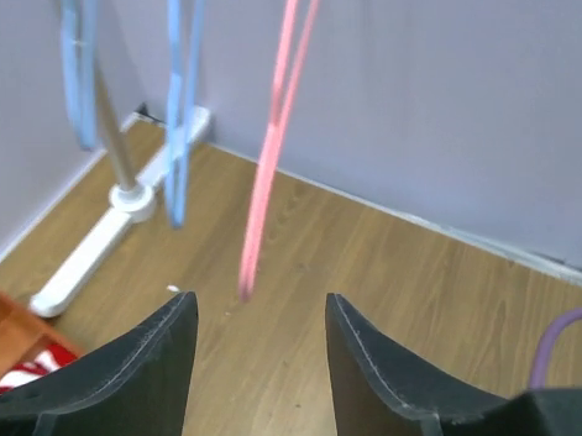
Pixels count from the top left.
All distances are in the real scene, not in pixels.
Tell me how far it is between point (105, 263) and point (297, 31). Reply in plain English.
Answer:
The actual distance between point (105, 263) and point (297, 31) is close to 364 millimetres.
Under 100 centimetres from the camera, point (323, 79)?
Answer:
Yes
